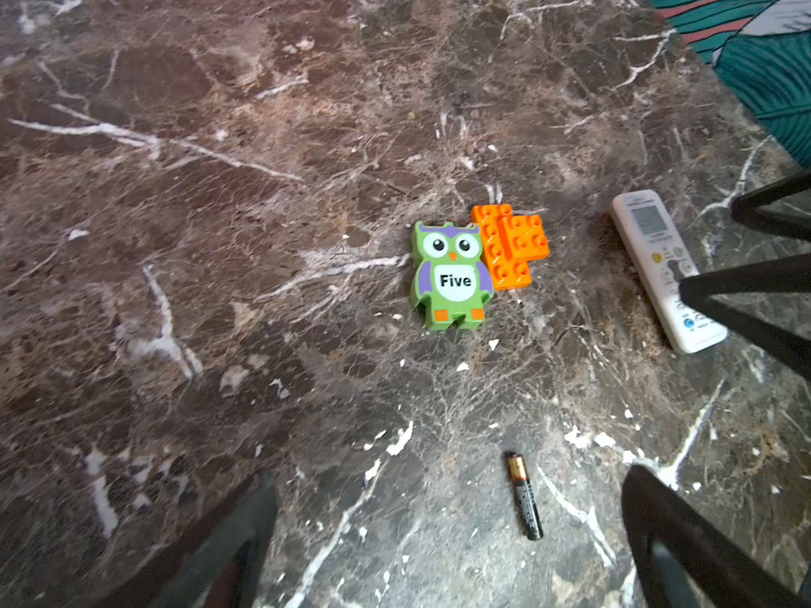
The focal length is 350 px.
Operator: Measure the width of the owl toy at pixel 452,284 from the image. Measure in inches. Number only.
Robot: 2.1
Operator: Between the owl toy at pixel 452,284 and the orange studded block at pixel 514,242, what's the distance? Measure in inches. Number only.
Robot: 2.3
